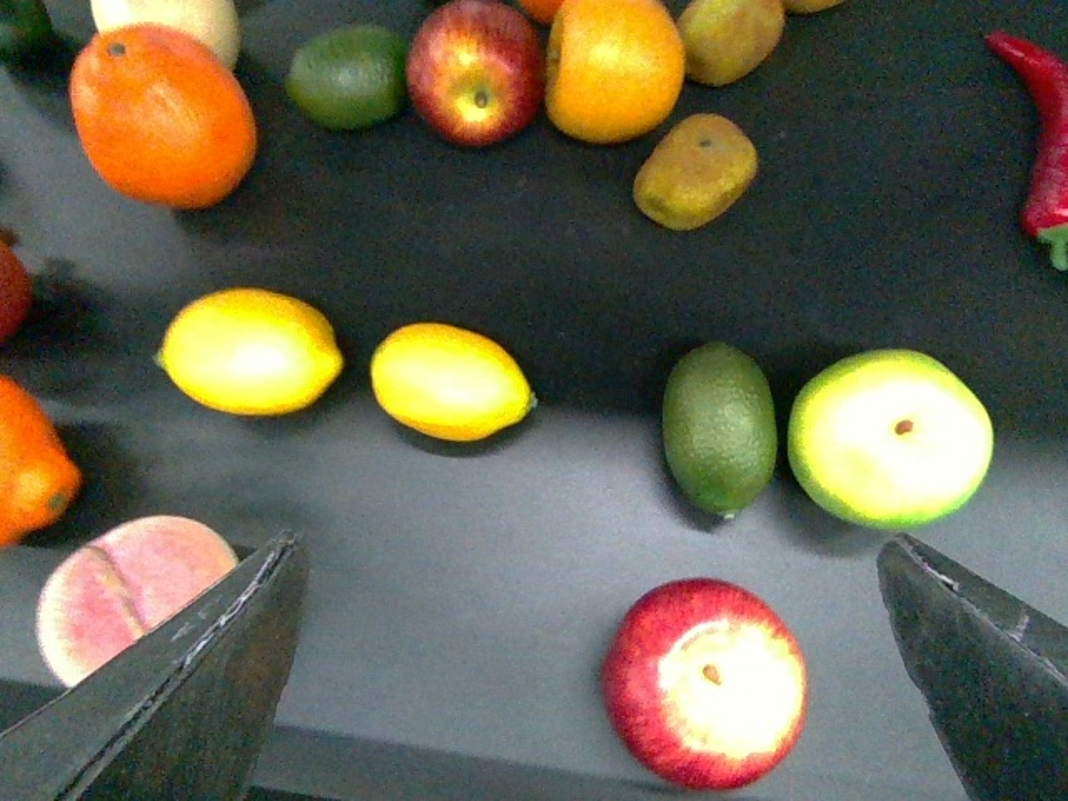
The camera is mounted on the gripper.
Cropping in from just one edge, from which edge, top or bottom, would the red chili at (1043,74) survive longer than the lemon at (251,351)? Answer: Bottom
If the image were spun a whole turn in its own plane, would the red chili at (1043,74) lie to the right or left of the lemon? Answer: Right
With x increasing rightward, is the step dx from the image centre to the lemon positive? Answer: No
